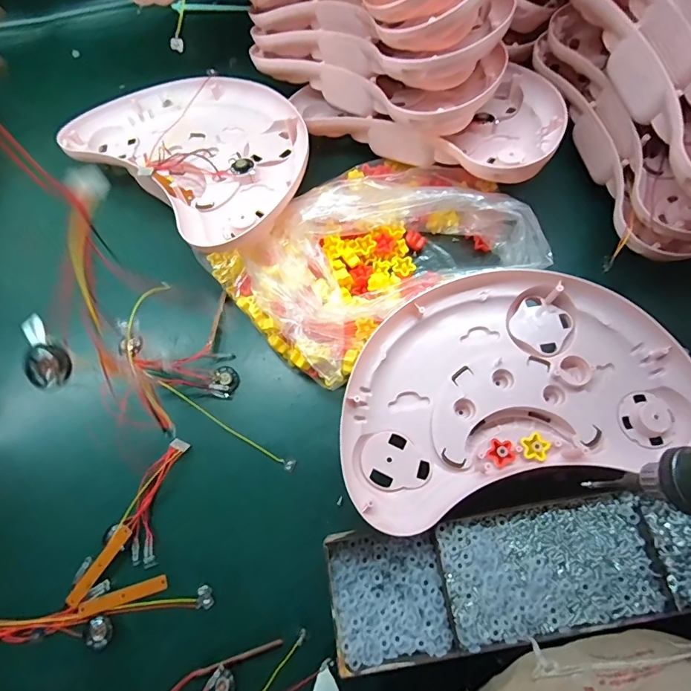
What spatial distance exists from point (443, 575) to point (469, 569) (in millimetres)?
23

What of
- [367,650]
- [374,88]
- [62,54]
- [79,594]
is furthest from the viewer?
[62,54]

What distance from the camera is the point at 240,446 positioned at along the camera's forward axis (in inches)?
17.73

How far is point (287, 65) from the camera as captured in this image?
0.56 metres

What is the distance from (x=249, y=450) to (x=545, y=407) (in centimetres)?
30.3

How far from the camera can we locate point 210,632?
0.39m

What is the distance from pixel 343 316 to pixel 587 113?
0.40 meters

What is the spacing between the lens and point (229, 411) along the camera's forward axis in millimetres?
461

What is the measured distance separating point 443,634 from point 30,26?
103.8 centimetres

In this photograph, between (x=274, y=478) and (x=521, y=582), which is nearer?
(x=521, y=582)

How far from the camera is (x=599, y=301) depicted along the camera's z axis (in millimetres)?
431

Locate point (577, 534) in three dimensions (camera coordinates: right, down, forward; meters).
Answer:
(0.208, 0.169, 0.382)

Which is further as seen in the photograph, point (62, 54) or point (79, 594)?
point (62, 54)

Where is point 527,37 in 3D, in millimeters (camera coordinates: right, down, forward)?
(234, -397, 551)

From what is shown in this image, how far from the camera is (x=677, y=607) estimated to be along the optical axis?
356 mm

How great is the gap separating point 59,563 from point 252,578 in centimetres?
19.9

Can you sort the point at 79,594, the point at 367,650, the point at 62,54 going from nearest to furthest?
the point at 367,650, the point at 79,594, the point at 62,54

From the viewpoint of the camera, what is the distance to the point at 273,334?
0.46 m

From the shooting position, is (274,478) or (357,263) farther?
(357,263)

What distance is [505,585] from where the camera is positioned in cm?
36.9

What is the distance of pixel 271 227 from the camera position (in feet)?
1.56

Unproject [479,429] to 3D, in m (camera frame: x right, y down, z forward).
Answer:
(0.136, 0.085, 0.433)

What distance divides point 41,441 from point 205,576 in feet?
0.76
